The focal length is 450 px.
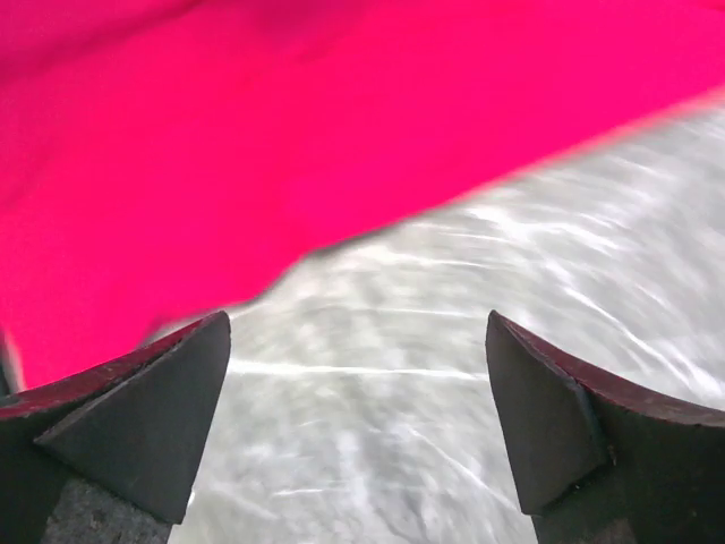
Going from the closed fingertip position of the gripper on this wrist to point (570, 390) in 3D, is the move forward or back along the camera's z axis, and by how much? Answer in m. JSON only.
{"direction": "back", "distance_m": 0.065}

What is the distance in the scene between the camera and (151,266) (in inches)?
10.45

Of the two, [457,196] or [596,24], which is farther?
[596,24]

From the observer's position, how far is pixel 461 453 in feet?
0.96

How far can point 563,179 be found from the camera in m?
0.32

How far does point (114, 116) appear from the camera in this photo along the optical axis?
272 millimetres

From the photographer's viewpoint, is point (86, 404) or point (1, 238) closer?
point (86, 404)

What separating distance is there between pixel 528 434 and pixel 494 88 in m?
0.26

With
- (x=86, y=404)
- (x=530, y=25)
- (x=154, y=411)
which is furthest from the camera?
(x=530, y=25)

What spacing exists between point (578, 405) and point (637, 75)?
332 mm

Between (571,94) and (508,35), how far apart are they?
2.41 inches

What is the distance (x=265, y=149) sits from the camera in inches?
11.11

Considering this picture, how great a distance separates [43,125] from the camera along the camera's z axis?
0.27 metres

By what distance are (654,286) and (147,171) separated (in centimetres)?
35.3

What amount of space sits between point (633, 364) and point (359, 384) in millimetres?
195

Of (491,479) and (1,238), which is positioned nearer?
(1,238)

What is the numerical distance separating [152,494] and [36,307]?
0.21 metres

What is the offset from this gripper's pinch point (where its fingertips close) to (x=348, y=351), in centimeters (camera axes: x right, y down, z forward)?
(-0.9, 3.4, 13.8)

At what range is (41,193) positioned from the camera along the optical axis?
0.858 feet

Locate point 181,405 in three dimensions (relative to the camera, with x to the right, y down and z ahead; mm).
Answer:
(-47, 34, 111)

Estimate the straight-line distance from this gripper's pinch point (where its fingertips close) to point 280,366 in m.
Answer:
0.15

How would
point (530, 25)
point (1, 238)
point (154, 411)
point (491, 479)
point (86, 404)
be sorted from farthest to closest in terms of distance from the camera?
point (530, 25), point (491, 479), point (1, 238), point (154, 411), point (86, 404)

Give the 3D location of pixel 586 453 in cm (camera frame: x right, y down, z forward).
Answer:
(3.8, 3.3, 7.8)

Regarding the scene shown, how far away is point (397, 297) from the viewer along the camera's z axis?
0.29 m

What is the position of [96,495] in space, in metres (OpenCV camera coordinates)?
(-0.048, 0.040, 0.078)

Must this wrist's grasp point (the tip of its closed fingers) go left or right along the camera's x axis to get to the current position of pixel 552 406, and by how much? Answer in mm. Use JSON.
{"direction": "right", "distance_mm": 43}

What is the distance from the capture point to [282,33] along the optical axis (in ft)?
0.96
